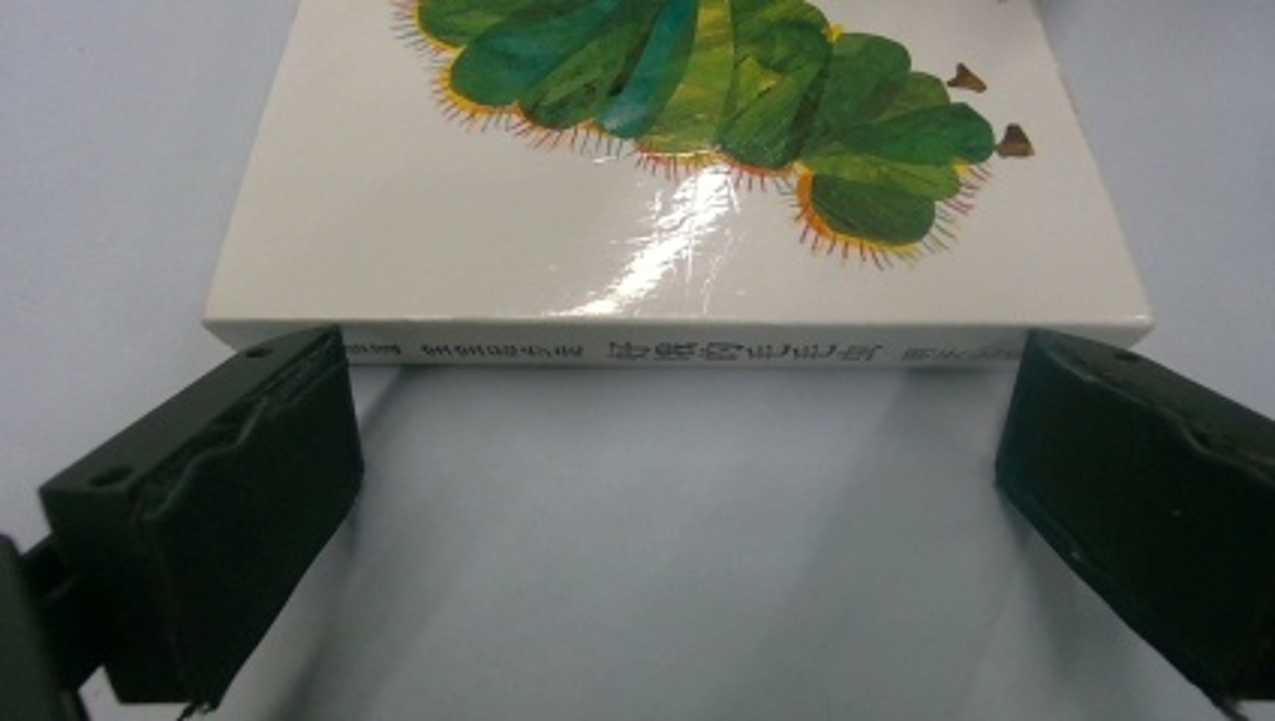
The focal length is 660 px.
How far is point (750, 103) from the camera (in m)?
0.10
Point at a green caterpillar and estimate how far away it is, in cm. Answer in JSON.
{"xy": [723, 82], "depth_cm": 10.4}
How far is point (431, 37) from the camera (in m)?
0.11
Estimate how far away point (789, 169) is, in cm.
9.7
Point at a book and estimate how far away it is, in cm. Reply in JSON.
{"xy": [834, 208], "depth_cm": 9.3}
